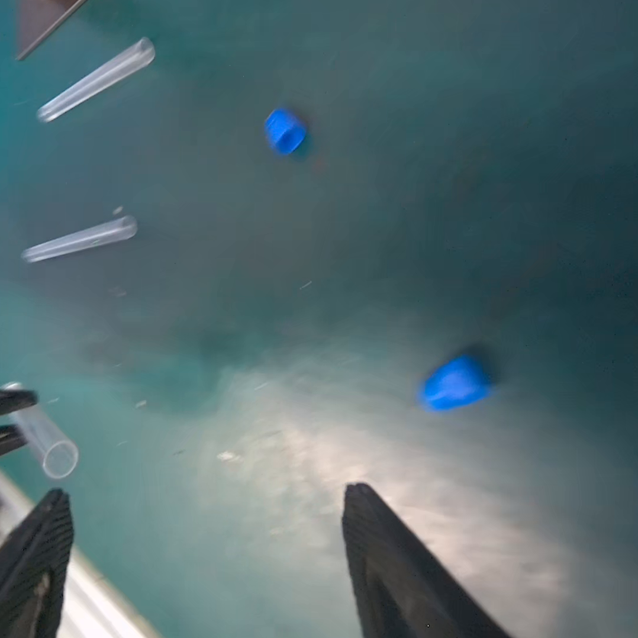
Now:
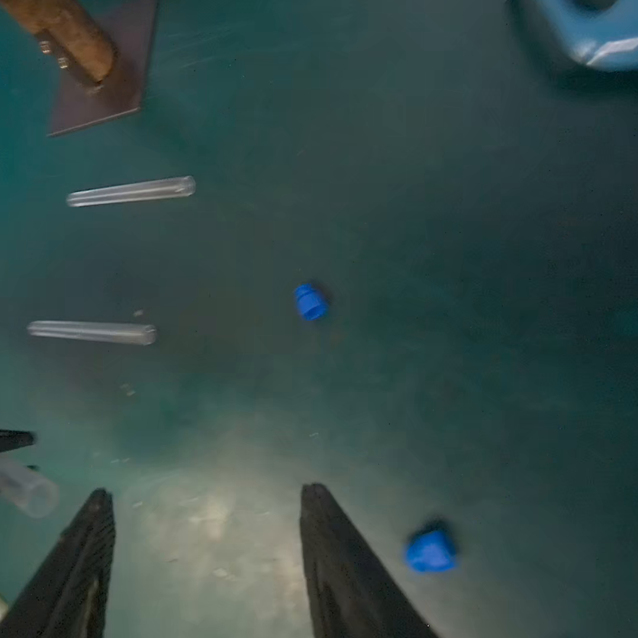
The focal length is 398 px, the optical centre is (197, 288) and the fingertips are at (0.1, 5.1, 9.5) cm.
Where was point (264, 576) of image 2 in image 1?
[269, 451]
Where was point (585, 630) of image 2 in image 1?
out of view
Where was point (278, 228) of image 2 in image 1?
[243, 61]
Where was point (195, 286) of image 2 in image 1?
[168, 159]
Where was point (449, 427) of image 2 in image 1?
[469, 231]
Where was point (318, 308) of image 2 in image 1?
[294, 134]
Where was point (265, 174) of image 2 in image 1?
[222, 5]
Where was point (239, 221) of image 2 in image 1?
[202, 69]
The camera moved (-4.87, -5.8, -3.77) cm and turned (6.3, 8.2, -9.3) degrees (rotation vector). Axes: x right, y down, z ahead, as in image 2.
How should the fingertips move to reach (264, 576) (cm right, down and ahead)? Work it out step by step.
In image 1: (269, 451)
Lens distortion: small
With the camera's turn undone = (269, 451) rotated by (-6.3, -8.2, 9.3) degrees = (182, 508)
Disparity in x = 182 - 264 = -82 px
Pixels from centre = 182 - 197 = -15 px
Depth = (focal length × move right - pixels from centre × move ahead) / disparity = (398 × (-4.87) - (-15) × (-3.77)) / (-82) = (-1938.26 - 56.55) / (-82) = -1994.81 / (-82) = 24.3 cm
Right of the camera ≈ 4.1 cm
Down from the camera ≈ 16.4 cm
Offset = (right, down, depth) - fingertips = (4.1, 16.4, 24.3) - (0.1, 5.1, 9.5) = (4.0, 11.3, 14.8) cm
Between the fingers? no
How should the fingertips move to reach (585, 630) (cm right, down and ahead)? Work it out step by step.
In image 1: out of view, so can't triangulate
Depth ≈ 17.4 cm
Right of the camera ≈ 16.9 cm
Down from the camera ≈ 14.0 cm
Offset = (right, down, depth) - fingertips = (16.9, 14.0, 17.4) - (0.1, 5.1, 9.5) = (16.8, 8.9, 7.9) cm
Between the fingers? no
